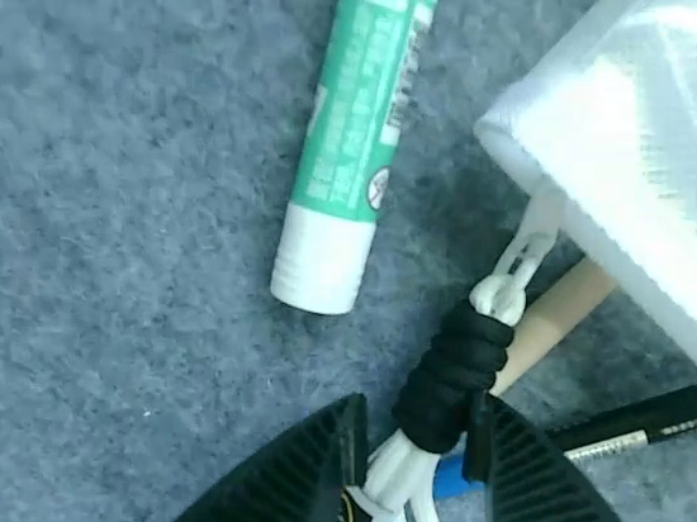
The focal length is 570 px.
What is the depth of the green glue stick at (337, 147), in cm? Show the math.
Real size ≈ 1.8 cm
Edge pixels: (306, 140), (391, 160)
Apparent size = √((391 − 306)² + (160 − 140)²) = 87 px
Distance = focal length × real size ÷ apparent size = 570 × 1.8 ÷ 87 = 11.8 cm
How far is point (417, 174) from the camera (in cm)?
13.6
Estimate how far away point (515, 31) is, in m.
0.129
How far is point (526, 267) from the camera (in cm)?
12.6
